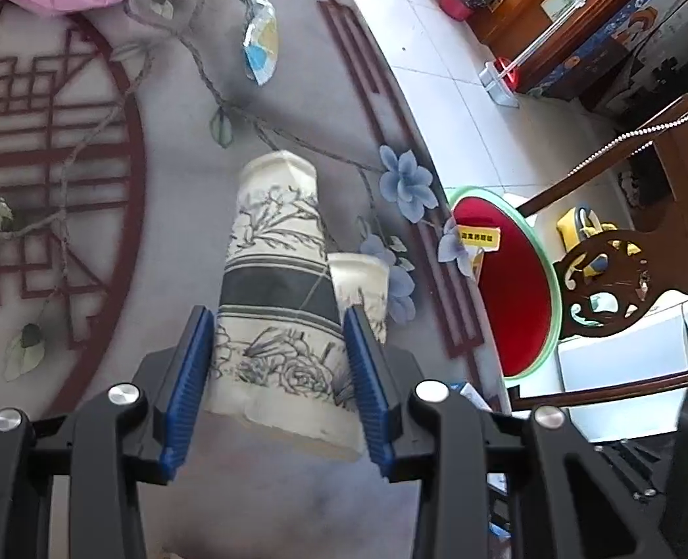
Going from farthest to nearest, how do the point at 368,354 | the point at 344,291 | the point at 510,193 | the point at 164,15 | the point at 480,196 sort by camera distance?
1. the point at 510,193
2. the point at 480,196
3. the point at 164,15
4. the point at 344,291
5. the point at 368,354

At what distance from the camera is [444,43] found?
185.3 cm

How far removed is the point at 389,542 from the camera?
229mm

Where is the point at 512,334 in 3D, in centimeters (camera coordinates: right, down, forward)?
(24.2, 8.4, 54.3)

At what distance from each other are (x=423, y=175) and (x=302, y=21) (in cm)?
18.1

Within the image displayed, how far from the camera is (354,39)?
0.342 meters

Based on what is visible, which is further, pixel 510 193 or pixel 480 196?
pixel 510 193

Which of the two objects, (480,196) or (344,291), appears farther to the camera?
(480,196)

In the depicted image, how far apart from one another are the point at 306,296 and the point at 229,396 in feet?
0.107

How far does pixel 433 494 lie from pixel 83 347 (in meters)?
0.189

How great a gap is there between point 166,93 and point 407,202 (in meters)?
0.196

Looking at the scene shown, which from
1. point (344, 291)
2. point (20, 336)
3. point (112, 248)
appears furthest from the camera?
point (112, 248)

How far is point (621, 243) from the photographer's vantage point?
0.543 metres

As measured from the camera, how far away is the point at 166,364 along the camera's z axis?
0.085 m

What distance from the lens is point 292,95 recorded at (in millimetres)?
284

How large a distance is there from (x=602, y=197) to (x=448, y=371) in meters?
2.636

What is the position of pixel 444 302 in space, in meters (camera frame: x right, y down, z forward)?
(0.075, 0.019, 0.299)

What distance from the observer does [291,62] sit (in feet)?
0.966

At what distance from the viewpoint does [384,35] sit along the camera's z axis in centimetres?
161.7

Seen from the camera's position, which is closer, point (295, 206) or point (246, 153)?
point (295, 206)

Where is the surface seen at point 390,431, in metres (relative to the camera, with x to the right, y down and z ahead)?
(0.010, 0.030, 0.077)

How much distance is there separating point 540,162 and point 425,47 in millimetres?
855

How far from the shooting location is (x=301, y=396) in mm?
99
